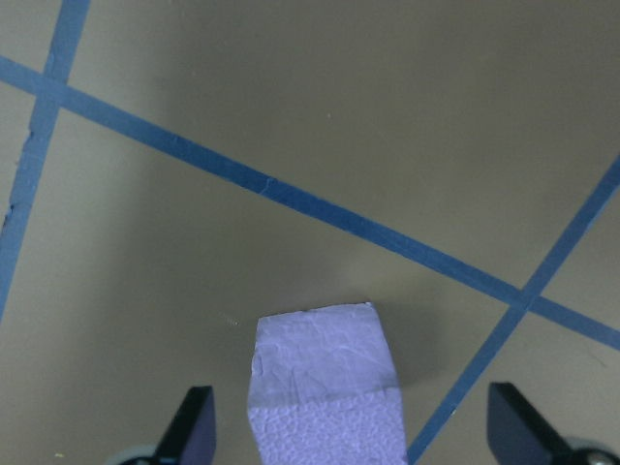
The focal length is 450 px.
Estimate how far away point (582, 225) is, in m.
0.214
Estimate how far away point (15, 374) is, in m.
0.238
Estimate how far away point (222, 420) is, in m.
0.252
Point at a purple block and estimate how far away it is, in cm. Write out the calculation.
Location: (325, 387)
Endpoints: (248, 394), (398, 382)
Size in pixels = sqrt((398 - 248)**2 + (394 - 382)**2) = 150 px
Actual size ~ 5.9 cm
Depth = focal length * actual size / size in pixels = 450 * 5.9 / 150 = 17.7 cm
